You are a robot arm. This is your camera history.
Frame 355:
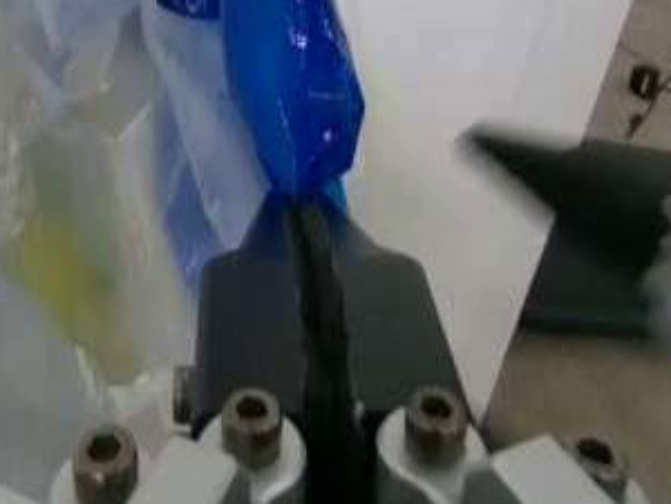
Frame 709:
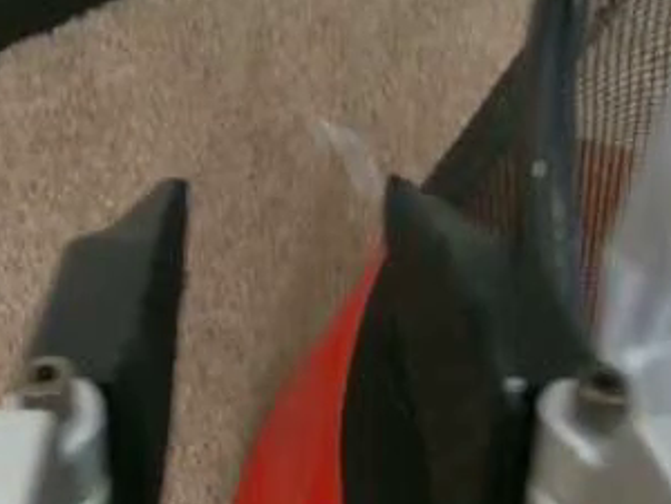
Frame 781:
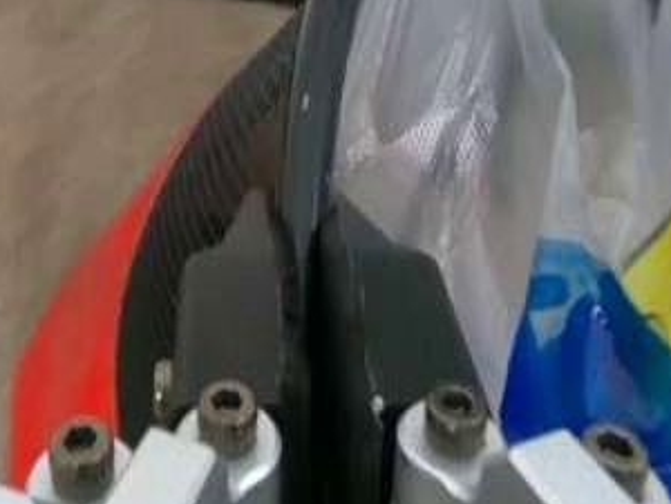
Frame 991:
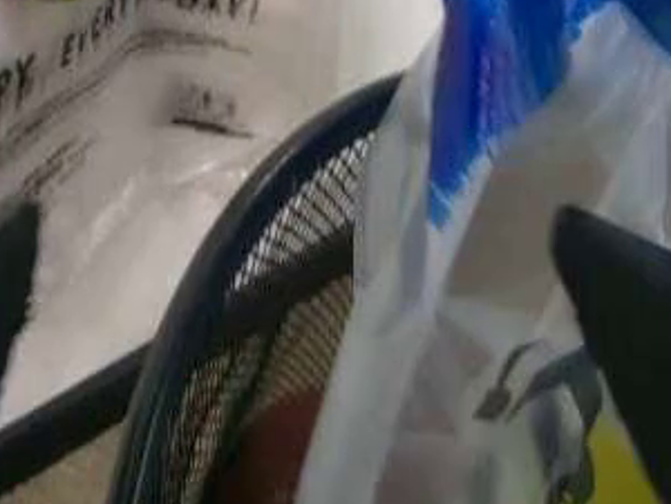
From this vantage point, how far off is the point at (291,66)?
41.9 centimetres
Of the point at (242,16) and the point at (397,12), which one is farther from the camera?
the point at (397,12)
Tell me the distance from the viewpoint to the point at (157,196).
47.3 centimetres
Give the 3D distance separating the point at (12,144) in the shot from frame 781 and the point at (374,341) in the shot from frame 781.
34.9 centimetres
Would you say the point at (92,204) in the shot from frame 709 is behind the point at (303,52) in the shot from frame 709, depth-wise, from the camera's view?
no
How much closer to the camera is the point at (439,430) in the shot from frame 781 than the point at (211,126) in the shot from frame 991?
37.1 centimetres
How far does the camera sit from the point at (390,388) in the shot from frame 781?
9.6 centimetres
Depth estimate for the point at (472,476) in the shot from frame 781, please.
8.9 centimetres
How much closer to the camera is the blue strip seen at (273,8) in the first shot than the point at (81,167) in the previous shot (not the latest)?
26.6 centimetres
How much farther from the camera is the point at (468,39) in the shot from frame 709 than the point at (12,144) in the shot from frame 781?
9.4 centimetres
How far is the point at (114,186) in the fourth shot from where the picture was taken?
44.2 centimetres
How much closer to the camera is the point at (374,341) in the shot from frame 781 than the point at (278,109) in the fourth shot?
33.5 centimetres
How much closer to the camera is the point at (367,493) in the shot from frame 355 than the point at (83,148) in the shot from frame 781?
31.1 centimetres
